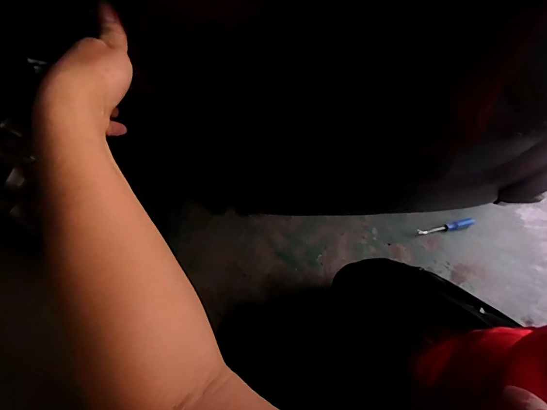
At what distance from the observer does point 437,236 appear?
1.036 m

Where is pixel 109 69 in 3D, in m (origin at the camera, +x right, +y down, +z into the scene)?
(-0.129, -0.107, 0.255)

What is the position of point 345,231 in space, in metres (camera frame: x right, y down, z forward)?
(0.230, 0.086, 1.036)

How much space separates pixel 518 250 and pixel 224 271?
914mm

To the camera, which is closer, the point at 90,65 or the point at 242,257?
the point at 90,65

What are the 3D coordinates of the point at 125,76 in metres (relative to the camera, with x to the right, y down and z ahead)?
(-0.122, -0.106, 0.268)

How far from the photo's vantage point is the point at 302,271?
93.6cm

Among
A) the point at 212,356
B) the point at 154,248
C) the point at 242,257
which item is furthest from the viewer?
the point at 242,257

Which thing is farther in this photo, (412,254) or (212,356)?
(412,254)

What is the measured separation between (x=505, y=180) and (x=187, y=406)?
0.537m

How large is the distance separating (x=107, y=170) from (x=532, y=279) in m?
1.144

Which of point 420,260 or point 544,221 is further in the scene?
point 544,221

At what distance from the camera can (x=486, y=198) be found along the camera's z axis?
1.784 feet

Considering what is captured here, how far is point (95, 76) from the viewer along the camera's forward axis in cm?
24.8

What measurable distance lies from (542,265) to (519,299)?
0.167 meters

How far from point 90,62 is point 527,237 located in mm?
1271

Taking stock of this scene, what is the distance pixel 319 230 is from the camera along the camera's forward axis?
1033 mm

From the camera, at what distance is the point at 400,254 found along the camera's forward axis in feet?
3.228

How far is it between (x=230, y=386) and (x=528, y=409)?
0.182 metres

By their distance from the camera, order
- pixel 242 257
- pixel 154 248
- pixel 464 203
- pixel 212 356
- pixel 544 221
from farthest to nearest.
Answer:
1. pixel 544 221
2. pixel 242 257
3. pixel 464 203
4. pixel 154 248
5. pixel 212 356

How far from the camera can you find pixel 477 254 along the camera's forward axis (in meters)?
0.998

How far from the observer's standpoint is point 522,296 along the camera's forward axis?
35.66 inches

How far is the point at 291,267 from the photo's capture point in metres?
0.953
